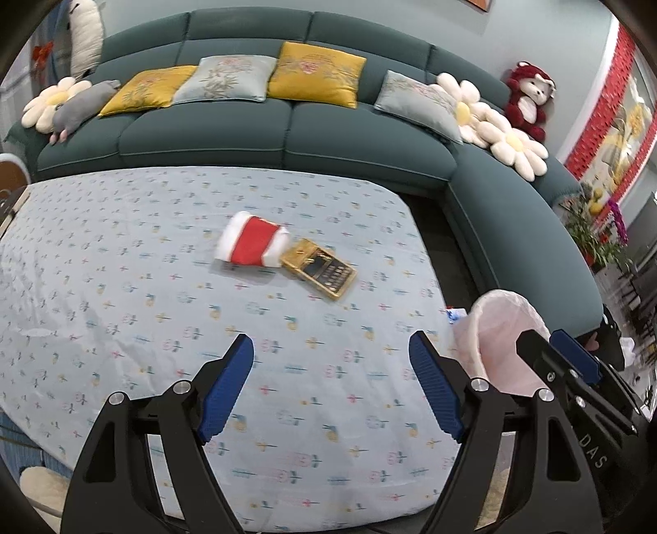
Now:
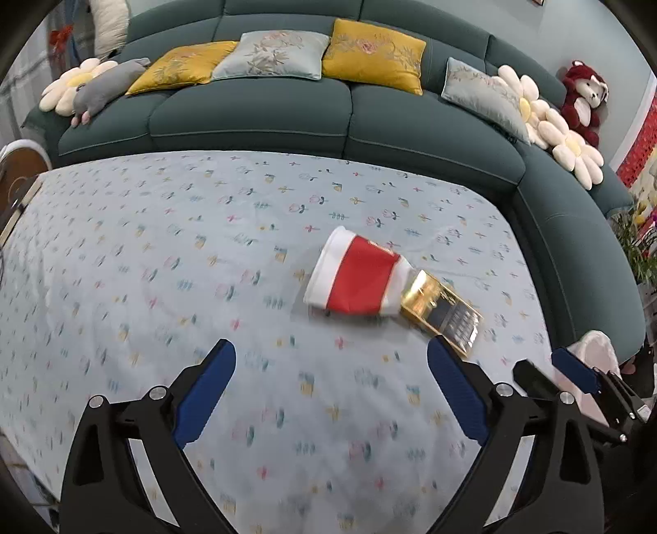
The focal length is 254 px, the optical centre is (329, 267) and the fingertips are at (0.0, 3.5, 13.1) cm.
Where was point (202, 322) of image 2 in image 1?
[153, 277]
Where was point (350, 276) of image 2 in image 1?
[245, 241]
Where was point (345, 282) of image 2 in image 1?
[241, 245]
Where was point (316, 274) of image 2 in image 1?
[223, 241]
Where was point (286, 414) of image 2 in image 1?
[200, 331]
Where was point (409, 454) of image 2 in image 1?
[288, 368]
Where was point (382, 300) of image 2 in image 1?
[264, 255]
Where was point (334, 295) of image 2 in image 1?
[234, 255]
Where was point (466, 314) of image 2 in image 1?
[339, 268]
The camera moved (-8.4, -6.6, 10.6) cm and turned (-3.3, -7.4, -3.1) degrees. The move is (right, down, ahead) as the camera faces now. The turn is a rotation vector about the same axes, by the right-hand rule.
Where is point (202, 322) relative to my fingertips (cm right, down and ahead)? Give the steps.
Same point in image 1: (153, 277)
Lens distortion: too large to triangulate
Depth ≈ 20.9 cm
Right of the camera ≈ -11.7 cm
Down from the camera ≈ 5.1 cm
From the fingertips = (right, down, depth) - fingertips = (-11.7, 5.1, 20.9) - (0.0, 3.5, 13.1) = (-11.7, 1.6, 7.8) cm
Between the fingers? no
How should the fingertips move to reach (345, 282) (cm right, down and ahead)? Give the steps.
Same point in image 1: (241, 245)
Lens distortion: too large to triangulate
Depth ≈ 21.9 cm
Right of the camera = (x - centre x) · depth / focal length = (345 - 329) · 21.9 / 254 = 1.4 cm
Down from the camera = (y - centre y) · depth / focal length = (282 - 267) · 21.9 / 254 = 1.3 cm
From the fingertips = (right, down, depth) - fingertips = (1.4, 1.3, 21.9) - (0.0, 3.5, 13.1) = (1.4, -2.2, 8.8) cm
Between the fingers? no
